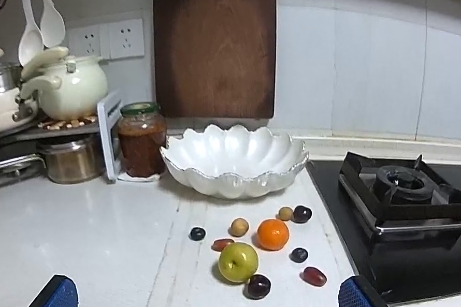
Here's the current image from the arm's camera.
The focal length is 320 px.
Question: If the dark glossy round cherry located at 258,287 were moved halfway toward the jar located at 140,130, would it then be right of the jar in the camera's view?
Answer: Yes

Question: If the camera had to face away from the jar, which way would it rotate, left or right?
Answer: Right

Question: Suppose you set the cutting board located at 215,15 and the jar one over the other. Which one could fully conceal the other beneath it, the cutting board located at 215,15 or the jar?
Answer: The cutting board

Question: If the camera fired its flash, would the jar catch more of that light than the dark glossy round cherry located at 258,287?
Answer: No

